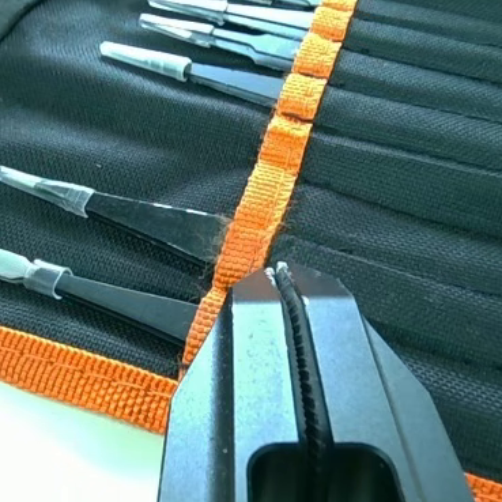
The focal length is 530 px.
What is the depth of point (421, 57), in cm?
14.5
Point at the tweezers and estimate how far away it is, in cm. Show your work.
Position in the image: (272, 52)
Endpoints: (138, 20), (293, 56)
Span in pixels = sqrt((293 - 138)**2 + (56 - 20)**2) = 159 px
True span ~ 4.5 cm
Distance from the camera = focal length * true span / span in pixels = 530 * 4.5 / 159 = 15.0 cm
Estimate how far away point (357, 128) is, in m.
0.124
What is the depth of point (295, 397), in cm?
6.2
